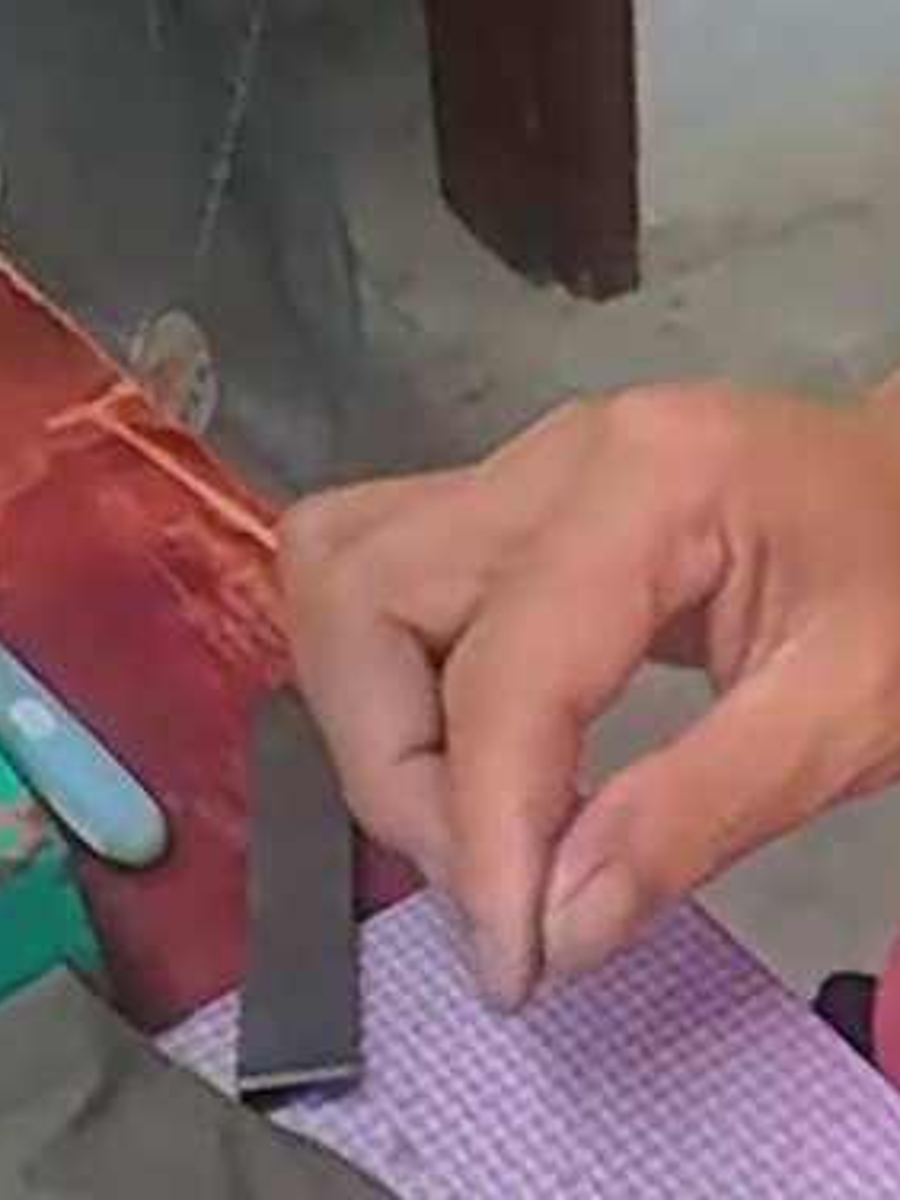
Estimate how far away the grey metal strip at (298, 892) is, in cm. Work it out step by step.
Edge pixels: (295, 690), (292, 1091)
Real size: about 6.7 cm
Size in pixels = sqrt((295 - 292)^2 + (1091 - 690)^2) = 401 px
Focal length: about 2190 px
Depth = focal length * real size / size in pixels = 2190 * 6.7 / 401 = 36.6 cm
